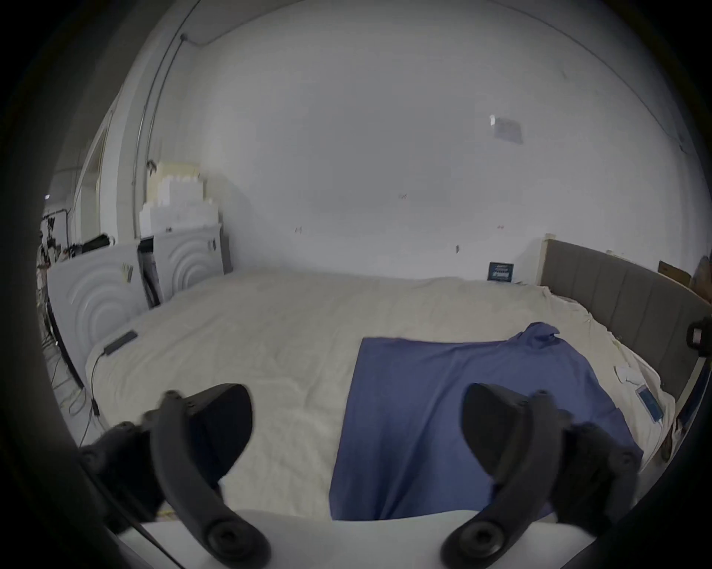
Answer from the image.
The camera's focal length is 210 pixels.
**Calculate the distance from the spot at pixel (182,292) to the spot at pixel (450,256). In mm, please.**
1530 millimetres.

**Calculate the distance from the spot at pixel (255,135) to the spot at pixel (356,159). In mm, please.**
788 millimetres.

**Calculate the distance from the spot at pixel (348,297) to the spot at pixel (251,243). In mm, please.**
963 millimetres.

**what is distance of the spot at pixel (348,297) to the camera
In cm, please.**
86.3 centimetres.

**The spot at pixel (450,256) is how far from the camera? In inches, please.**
45.3 inches.

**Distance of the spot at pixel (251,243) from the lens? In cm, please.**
138.3 centimetres.

